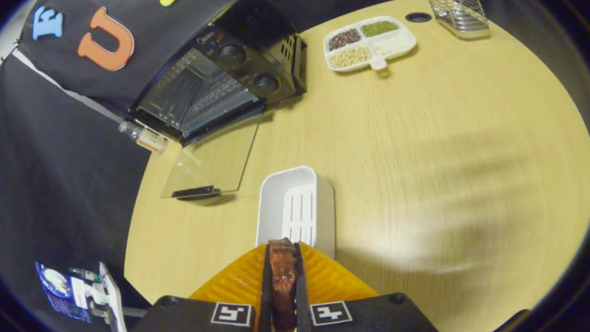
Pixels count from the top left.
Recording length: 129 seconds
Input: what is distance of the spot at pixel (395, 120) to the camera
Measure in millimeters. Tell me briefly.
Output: That's 239 mm.
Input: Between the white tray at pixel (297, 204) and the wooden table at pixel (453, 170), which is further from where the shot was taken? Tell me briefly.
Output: The white tray is the farther one.
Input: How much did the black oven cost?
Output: The photo can't tell us what the oven cost.
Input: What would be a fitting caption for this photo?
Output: Robot gripper at work near an open toaster oven
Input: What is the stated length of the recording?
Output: 129 seconds
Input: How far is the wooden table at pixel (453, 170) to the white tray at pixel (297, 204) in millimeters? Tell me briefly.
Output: ~177 mm
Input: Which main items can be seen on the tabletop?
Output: Toaster oven, divided dish, white basket, small bottle, metal grater-like item
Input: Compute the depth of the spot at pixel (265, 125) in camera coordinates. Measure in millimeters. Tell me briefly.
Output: 379 mm.
